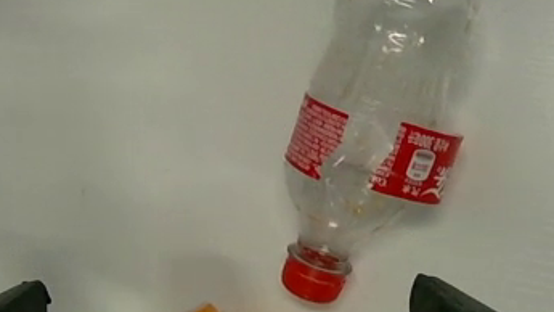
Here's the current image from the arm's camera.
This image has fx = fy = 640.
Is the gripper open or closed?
It's open.

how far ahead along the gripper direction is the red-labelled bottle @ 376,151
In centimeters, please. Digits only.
10.5

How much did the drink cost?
The photo can't show that.

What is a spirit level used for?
Checking whether a surface is level.

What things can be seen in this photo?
A clear plastic bottle on a pale surface, a small bit of something orange at the bottom edge, and the dark gripper tips.

